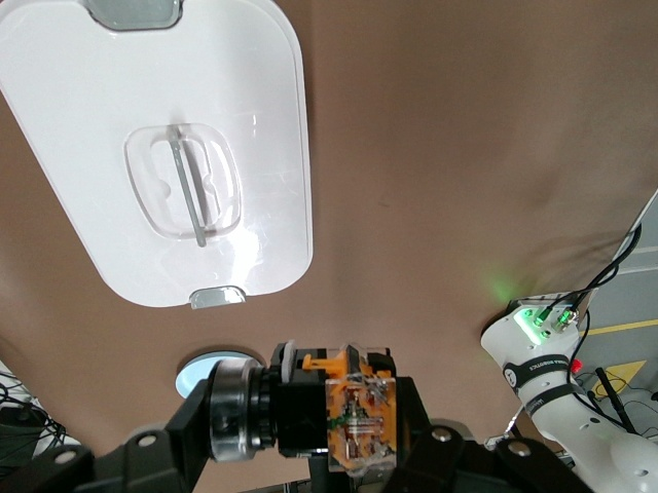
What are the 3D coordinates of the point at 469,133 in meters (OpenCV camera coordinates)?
(0.200, -0.167, 0.575)

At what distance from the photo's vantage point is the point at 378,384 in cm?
13.4

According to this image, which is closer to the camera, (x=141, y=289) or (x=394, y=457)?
(x=394, y=457)

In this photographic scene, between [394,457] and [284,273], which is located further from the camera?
[284,273]

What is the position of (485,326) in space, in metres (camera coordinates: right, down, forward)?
(0.354, 0.179, 0.909)

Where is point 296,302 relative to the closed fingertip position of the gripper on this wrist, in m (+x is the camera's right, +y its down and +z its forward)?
(-0.054, 0.042, 0.581)

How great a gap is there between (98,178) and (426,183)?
0.44 metres

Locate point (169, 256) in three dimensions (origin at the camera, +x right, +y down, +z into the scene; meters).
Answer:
(-0.179, 0.009, 0.438)

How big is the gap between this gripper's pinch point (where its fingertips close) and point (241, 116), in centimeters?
26.9

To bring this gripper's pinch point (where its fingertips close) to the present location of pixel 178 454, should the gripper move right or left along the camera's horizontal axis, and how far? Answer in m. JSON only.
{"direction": "left", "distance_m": 0.034}

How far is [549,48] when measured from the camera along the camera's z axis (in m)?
0.52

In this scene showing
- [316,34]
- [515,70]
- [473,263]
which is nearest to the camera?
[316,34]

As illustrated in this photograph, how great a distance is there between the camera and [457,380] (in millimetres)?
1055

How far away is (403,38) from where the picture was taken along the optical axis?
1.572 feet

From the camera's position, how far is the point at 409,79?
512 mm

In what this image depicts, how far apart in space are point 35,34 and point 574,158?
2.308ft

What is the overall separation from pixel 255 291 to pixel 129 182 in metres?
0.19

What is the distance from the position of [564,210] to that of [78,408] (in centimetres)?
105.3

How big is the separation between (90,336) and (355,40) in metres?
0.66

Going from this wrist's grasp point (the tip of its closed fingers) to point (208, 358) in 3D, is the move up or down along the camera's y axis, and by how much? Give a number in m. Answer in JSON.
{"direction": "down", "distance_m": 0.162}

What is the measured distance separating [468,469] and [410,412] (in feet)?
0.09

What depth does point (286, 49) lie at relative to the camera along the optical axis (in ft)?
1.06

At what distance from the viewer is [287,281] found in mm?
489

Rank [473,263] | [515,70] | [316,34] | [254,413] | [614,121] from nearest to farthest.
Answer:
[254,413]
[316,34]
[515,70]
[614,121]
[473,263]

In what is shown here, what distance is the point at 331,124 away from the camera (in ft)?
1.74

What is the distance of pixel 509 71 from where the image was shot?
52.5 cm

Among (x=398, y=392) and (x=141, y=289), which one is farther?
(x=141, y=289)
